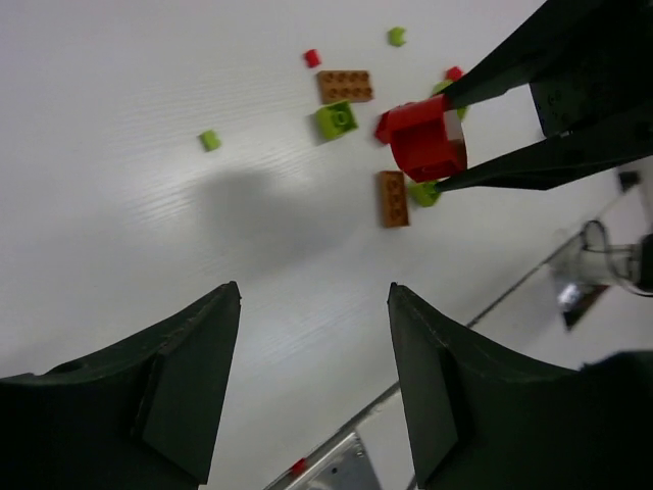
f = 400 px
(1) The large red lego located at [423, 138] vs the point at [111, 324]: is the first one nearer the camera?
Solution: Yes
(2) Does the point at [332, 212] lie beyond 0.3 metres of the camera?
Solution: Yes
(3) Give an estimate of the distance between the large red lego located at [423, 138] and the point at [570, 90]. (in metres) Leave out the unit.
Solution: 0.090
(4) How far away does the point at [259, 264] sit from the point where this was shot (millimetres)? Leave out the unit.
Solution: 365
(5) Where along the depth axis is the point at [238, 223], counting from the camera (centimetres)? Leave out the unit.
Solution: 35.6
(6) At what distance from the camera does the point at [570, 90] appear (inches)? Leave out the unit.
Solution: 8.9
